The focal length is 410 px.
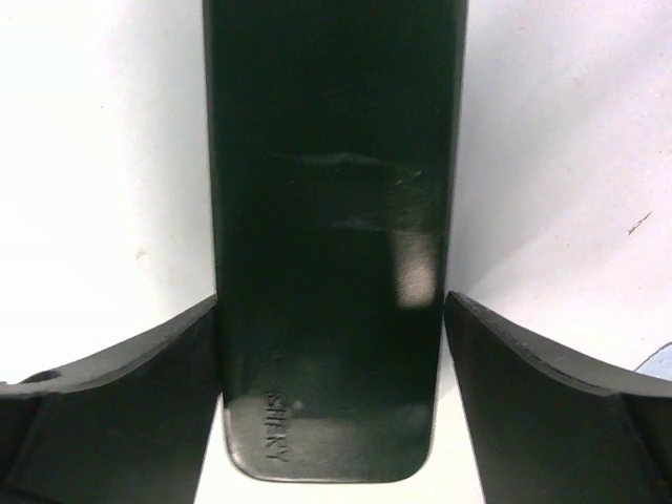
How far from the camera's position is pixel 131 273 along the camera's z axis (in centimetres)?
15.0

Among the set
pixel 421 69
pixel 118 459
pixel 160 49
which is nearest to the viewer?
pixel 118 459

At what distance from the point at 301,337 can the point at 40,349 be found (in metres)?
0.11

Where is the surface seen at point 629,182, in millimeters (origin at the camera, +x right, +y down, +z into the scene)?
(101, -25, 142)

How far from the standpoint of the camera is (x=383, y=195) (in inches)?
4.57

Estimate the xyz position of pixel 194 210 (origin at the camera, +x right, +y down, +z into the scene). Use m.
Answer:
(-0.051, -0.016, 0.144)

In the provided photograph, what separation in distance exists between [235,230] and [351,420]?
71 mm

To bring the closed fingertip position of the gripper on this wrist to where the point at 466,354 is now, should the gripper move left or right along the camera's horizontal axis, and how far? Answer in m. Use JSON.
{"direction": "right", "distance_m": 0.040}

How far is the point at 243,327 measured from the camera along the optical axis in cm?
12.5

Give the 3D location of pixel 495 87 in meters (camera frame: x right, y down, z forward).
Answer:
(0.051, -0.055, 0.135)

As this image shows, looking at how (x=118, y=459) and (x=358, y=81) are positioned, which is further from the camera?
(x=358, y=81)

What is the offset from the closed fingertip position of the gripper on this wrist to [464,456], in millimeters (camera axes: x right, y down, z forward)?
(52, 66, 18)

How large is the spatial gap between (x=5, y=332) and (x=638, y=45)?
247 mm

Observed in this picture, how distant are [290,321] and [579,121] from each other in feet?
0.38

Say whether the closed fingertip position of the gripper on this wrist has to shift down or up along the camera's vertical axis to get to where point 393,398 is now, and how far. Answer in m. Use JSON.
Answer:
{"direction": "down", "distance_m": 0.029}

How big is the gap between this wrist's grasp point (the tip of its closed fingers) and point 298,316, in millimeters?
28

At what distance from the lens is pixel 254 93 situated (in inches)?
4.32

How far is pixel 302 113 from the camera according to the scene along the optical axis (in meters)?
0.11

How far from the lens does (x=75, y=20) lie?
0.13 meters

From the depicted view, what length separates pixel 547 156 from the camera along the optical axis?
140 millimetres

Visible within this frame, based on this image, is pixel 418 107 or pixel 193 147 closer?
pixel 418 107

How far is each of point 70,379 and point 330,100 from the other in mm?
87

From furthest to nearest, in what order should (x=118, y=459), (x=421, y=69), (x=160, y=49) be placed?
(x=160, y=49) → (x=421, y=69) → (x=118, y=459)

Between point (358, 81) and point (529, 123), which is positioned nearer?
point (358, 81)

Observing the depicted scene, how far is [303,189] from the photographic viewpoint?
0.12 m

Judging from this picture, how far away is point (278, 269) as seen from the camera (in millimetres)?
121

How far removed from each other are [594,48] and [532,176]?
4.4 cm
